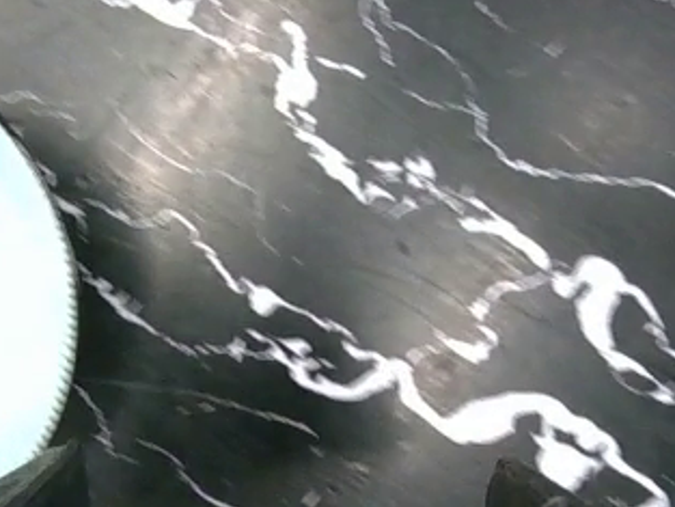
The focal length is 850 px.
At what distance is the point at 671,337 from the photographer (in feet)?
0.78

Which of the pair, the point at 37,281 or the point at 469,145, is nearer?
the point at 37,281

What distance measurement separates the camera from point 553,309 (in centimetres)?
23.4

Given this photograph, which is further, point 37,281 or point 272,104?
point 272,104

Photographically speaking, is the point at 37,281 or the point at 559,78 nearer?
the point at 37,281

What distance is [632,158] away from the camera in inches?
9.23

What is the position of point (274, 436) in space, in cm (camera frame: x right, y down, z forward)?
(-1.7, 5.0, 22.8)

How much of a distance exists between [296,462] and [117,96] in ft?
0.35

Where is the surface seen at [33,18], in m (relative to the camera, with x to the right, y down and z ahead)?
(-0.077, -0.059, 0.218)

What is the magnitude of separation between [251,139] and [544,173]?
0.08m

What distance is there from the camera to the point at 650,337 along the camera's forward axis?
237mm

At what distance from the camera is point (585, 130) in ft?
0.77

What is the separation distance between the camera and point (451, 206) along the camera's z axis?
230 millimetres

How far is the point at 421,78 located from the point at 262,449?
0.11 m

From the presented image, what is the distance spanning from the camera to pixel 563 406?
0.774ft

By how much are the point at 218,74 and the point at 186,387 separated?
0.08m

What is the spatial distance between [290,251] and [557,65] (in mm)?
85

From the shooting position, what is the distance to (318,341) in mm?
228

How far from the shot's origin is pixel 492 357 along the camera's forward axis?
0.766 ft

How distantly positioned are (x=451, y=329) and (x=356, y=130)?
0.192 feet

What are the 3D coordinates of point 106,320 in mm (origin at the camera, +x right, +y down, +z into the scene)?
(-62, 18, 223)
